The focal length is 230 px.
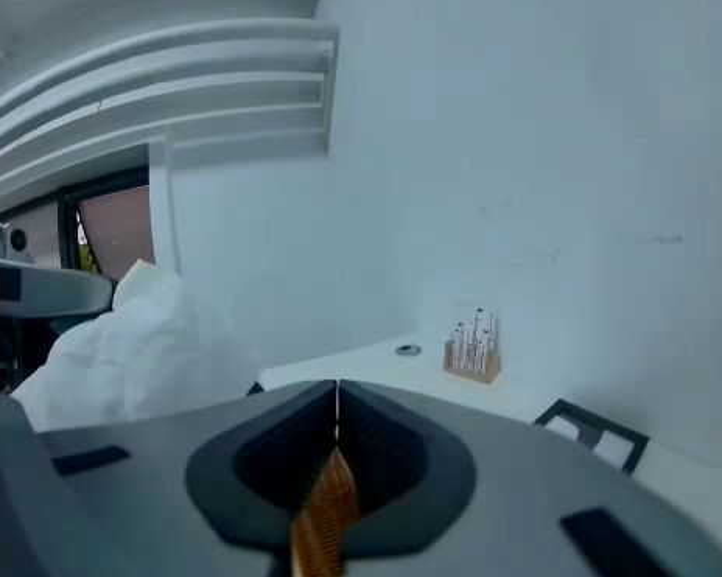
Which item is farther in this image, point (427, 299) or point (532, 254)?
point (427, 299)

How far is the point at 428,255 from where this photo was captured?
577 mm

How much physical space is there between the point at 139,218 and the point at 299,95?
4.100 feet

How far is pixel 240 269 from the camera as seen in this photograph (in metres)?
1.083

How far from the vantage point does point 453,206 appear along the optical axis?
462 mm

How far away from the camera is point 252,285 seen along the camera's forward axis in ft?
3.659

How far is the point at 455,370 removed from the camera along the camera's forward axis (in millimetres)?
453

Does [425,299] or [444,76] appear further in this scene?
[425,299]

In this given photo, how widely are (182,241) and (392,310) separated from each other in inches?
40.81

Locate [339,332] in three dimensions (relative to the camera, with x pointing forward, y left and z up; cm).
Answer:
(132.8, 11.7, -24.9)

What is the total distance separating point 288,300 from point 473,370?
3.203 feet

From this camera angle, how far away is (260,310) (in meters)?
1.145

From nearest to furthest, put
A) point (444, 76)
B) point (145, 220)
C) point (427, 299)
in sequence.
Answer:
1. point (444, 76)
2. point (427, 299)
3. point (145, 220)

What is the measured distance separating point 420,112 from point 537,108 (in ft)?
0.979

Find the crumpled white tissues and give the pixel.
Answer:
(136, 339)

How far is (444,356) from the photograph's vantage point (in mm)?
518

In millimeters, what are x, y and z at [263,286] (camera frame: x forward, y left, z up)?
(1138, 495, 2)

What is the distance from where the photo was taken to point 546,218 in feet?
0.949
